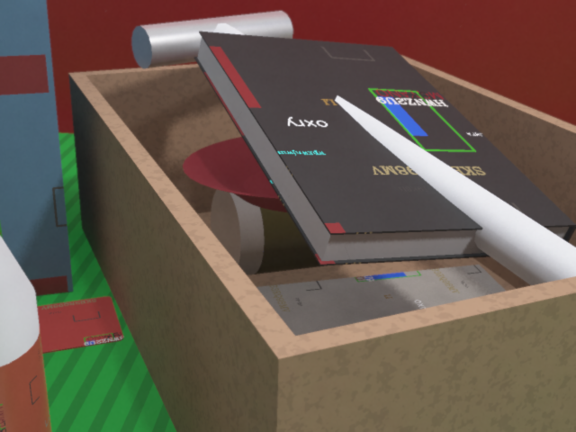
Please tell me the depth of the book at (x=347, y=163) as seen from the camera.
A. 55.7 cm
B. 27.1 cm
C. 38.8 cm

C.

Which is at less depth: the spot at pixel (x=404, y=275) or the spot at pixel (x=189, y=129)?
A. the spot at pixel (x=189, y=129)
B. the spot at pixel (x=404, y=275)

B.

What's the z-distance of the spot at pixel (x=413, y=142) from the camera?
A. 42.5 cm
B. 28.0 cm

A.

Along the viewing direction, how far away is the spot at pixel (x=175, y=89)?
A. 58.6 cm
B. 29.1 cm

A.

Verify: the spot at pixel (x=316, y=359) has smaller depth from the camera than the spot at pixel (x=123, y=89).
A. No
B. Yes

B.

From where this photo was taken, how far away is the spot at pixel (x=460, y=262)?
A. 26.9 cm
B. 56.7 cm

B.

